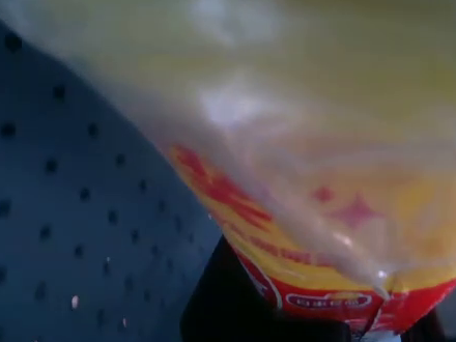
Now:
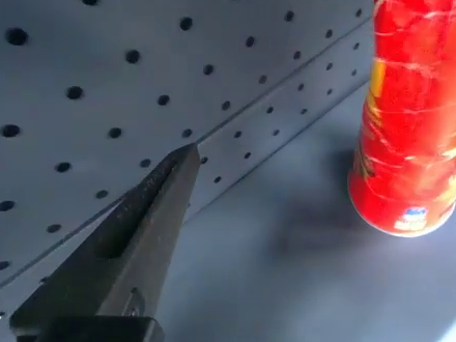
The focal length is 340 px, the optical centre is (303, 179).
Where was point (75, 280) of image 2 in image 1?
on the gripper
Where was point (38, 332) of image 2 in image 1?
on the gripper
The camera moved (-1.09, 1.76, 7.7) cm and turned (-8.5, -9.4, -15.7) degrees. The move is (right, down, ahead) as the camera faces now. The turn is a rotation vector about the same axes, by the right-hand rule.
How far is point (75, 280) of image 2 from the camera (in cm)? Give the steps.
Same point in image 1: it moves with the camera, so can't triangulate
Depth ≈ 7.2 cm
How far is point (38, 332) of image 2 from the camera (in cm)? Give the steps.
Same point in image 1: it moves with the camera, so can't triangulate
Depth ≈ 6.3 cm
